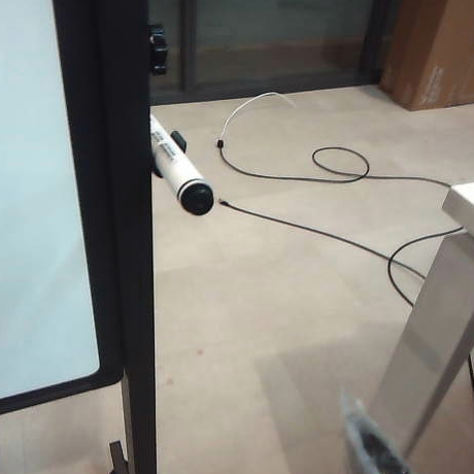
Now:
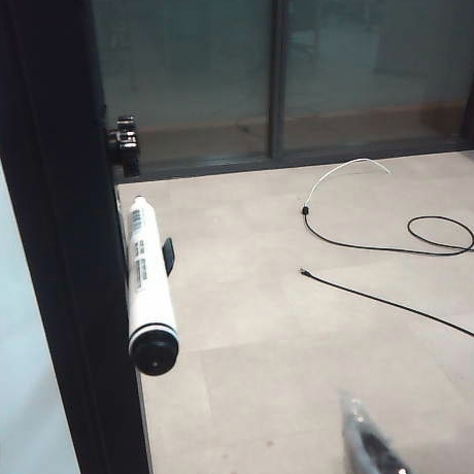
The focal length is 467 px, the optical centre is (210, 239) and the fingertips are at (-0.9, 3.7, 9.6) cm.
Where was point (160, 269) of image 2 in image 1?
[180, 150]
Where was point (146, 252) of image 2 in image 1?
[165, 139]
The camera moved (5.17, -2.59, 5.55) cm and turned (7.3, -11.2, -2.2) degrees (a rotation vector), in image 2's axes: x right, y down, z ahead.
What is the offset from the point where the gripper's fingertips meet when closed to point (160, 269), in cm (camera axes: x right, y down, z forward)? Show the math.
Match in image 1: (180, 150)
Lens distortion: small
Without the rotation = (180, 150) rotated by (-7.3, 11.2, 2.2) degrees = (274, 211)
Disparity in x = 274 - 160 = 114 px
Pixels from centre = 274 - 210 = 64 px
Depth = (focal length * move right - pixels from centre * move ahead) / disparity = (467 * 5.17 - 64 * 5.55) / 114 = (2414.39 - 355.2) / 114 = 2059.19 / 114 = 18.1 cm
Right of the camera = (x - centre x) * depth / focal length = (160 - 210) * 18.1 / 467 = -1.9 cm
Down from the camera = (y - centre y) * depth / focal length = (269 - 239) * 18.1 / 467 = 1.2 cm
From the fingertips = (right, down, depth) - fingertips = (-1.9, 1.2, 18.1) - (-0.9, 3.7, 9.6) = (-1.0, -2.5, 8.5) cm
Between the fingers? no
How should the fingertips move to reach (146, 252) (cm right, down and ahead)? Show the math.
Match in image 1: (165, 139)
Lens distortion: small
Without the rotation = (165, 139) rotated by (-7.3, 11.2, 2.2) degrees = (259, 200)
Disparity in x = 259 - 146 = 113 px
Pixels from centre = 259 - 210 = 49 px
Depth = (focal length * move right - pixels from centre * move ahead) / disparity = (467 * 5.17 - 49 * 5.55) / 113 = (2414.39 - 271.95) / 113 = 2142.44 / 113 = 19.0 cm
Right of the camera = (x - centre x) * depth / focal length = (146 - 210) * 19.0 / 467 = -2.6 cm
Down from the camera = (y - centre y) * depth / focal length = (252 - 239) * 19.0 / 467 = 0.5 cm
From the fingertips = (right, down, depth) - fingertips = (-2.6, 0.5, 19.0) - (-0.9, 3.7, 9.6) = (-1.7, -3.2, 9.4) cm
Between the fingers? no
